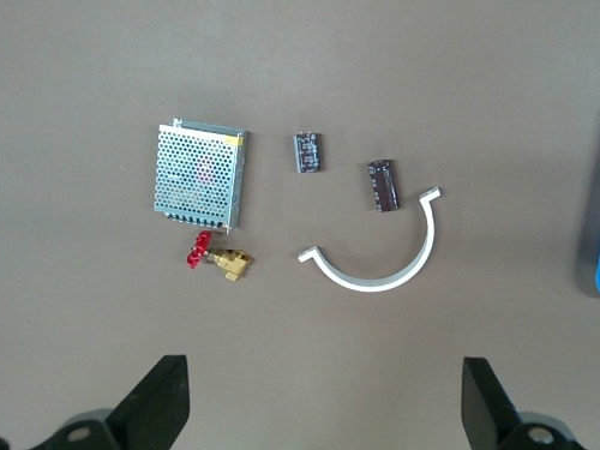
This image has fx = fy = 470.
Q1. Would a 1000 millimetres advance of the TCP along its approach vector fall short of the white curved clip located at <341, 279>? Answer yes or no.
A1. no

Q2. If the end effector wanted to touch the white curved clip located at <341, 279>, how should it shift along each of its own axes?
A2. left 7 millimetres, down 70 millimetres, forward 436 millimetres

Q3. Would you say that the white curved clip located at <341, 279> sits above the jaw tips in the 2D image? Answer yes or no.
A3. yes

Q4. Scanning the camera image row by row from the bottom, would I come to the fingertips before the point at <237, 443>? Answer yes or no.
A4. no

